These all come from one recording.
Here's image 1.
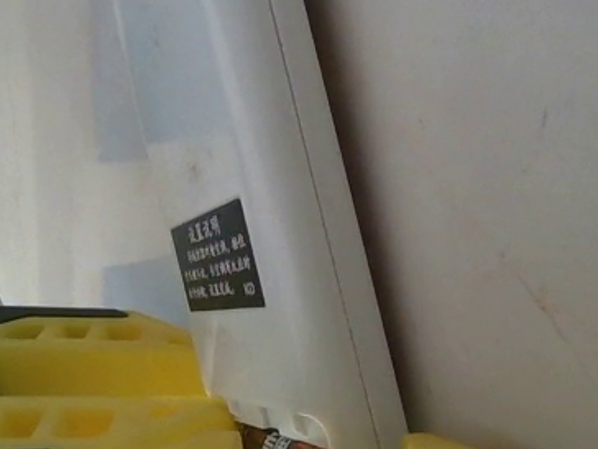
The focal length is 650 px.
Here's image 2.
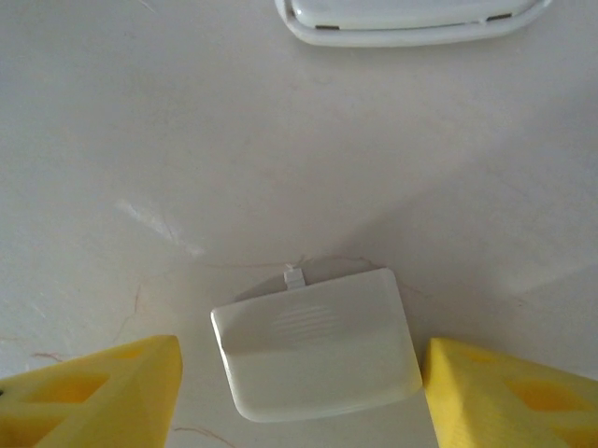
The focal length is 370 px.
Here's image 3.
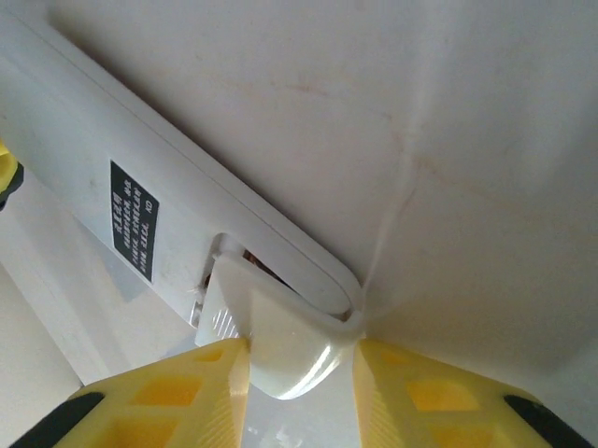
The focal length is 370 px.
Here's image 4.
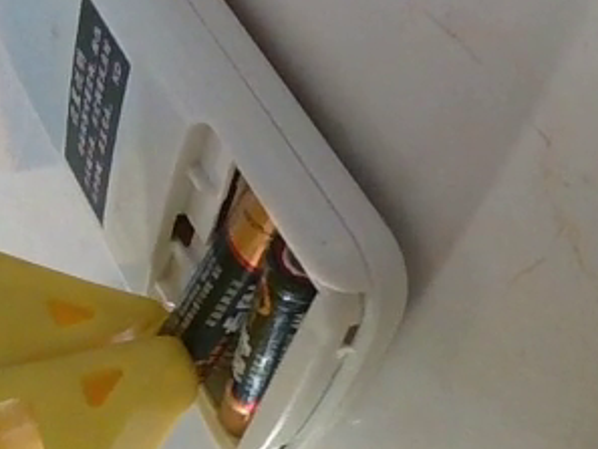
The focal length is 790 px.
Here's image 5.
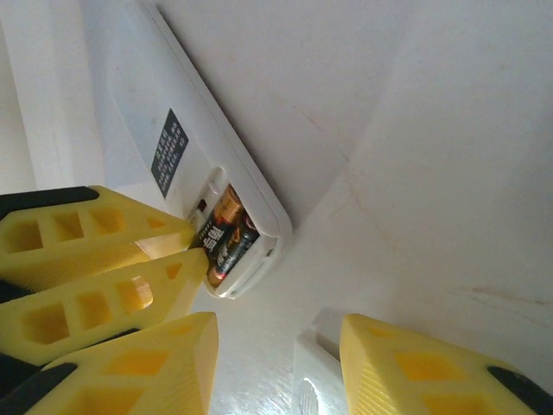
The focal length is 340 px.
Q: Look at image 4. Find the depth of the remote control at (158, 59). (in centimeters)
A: 10.8 centimeters
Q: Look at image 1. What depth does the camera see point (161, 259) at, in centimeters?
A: 19.4 centimeters
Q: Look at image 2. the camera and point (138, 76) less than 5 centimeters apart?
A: No
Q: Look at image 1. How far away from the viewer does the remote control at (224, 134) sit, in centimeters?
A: 10.3 centimeters
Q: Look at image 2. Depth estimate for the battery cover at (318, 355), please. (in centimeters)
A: 9.4 centimeters
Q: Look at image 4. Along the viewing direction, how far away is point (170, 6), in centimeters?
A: 11.0 centimeters
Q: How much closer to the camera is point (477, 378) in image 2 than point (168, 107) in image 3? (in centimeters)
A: 2.9 centimeters
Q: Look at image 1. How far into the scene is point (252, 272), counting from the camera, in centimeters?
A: 10.2 centimeters
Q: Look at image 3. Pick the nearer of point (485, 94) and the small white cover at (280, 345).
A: Point (485, 94)
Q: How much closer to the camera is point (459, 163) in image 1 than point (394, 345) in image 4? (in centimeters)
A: 2.4 centimeters
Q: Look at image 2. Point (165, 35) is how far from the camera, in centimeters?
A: 9.1 centimeters
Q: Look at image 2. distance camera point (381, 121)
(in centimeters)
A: 8.7 centimeters
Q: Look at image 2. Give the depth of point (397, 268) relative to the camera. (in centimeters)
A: 9.1 centimeters
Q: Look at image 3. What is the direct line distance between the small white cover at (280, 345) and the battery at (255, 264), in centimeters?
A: 2.0 centimeters
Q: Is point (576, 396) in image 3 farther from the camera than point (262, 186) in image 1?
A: No
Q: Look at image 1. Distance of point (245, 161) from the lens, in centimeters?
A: 9.8 centimeters
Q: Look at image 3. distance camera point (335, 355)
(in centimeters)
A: 7.8 centimeters
